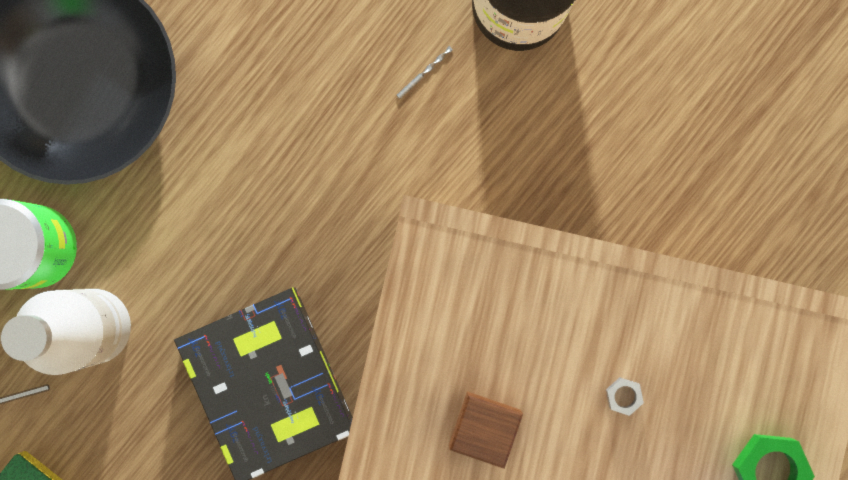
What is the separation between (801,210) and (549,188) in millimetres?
202

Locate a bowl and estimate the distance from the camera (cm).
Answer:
(81, 86), 133.3 cm

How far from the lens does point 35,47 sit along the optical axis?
1.334m

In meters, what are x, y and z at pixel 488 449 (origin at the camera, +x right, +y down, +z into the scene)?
(0.037, 0.119, 0.953)

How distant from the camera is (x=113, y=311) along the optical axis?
127.6cm

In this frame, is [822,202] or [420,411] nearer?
[420,411]

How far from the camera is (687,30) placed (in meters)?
1.338

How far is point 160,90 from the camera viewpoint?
131.5cm

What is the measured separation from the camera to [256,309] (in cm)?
128.6

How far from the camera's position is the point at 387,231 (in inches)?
52.57

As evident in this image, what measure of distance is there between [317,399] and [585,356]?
0.351 m

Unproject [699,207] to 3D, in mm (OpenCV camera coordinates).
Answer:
(220, -26, 1336)

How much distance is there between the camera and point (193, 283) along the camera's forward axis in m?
1.334

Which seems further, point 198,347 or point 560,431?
point 198,347

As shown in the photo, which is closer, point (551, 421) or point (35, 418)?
point (551, 421)

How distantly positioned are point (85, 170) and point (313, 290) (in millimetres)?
202

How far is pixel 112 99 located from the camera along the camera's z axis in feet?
4.374

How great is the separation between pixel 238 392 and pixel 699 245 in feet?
1.254
